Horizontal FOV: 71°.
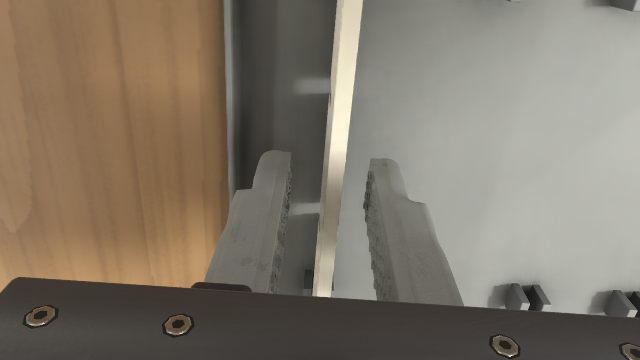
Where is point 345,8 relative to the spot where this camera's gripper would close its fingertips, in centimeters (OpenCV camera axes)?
(0.3, -4.3, -5.0)

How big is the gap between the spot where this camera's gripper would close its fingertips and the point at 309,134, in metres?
0.028

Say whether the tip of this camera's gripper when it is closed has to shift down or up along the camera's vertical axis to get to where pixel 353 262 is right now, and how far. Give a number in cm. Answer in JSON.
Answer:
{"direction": "down", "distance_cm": 3.9}

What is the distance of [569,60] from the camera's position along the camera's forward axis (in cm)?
16.8

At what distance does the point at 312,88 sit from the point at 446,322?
0.119 metres

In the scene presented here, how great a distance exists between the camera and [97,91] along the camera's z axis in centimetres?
18.1

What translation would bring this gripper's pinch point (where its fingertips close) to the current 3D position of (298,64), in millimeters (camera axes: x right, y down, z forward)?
(-11, -43, 7)

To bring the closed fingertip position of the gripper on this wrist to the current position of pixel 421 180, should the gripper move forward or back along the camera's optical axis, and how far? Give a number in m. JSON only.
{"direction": "forward", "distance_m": 0.029}

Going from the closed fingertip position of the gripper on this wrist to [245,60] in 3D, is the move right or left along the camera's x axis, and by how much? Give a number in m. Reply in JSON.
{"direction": "left", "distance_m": 0.031}

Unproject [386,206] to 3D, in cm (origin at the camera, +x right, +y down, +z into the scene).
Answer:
(1.9, 0.8, 13.0)

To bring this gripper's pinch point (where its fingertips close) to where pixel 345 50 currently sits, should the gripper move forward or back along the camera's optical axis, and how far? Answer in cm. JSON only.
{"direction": "back", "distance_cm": 4.5}

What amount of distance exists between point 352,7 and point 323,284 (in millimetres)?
90

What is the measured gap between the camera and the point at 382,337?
7.0 cm

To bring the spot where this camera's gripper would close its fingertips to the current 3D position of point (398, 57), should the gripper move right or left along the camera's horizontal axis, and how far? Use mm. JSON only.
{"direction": "right", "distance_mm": 26}

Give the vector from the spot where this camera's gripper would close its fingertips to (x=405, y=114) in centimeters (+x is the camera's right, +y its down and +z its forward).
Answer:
(3.1, -2.6, 1.5)

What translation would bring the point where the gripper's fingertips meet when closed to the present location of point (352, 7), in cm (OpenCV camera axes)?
(0.5, -4.3, -5.0)

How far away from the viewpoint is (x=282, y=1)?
160mm

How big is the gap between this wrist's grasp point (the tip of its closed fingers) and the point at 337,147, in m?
0.034

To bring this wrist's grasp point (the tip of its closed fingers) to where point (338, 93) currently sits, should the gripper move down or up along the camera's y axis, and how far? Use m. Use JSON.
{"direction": "up", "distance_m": 0.023}
